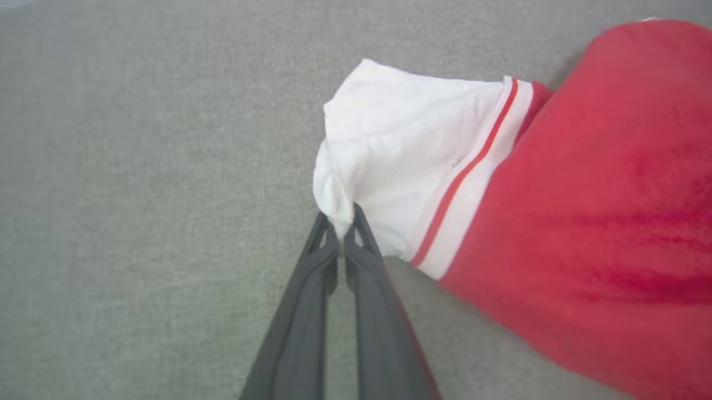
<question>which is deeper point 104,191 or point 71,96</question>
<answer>Of point 104,191 and point 71,96, the camera is farther from point 71,96.</answer>
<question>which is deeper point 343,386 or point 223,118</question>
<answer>Of point 343,386 and point 223,118, the camera is farther from point 223,118.</answer>
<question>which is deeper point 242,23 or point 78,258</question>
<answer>Of point 242,23 and point 78,258, the camera is farther from point 242,23.</answer>
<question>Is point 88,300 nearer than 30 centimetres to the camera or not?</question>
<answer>yep</answer>
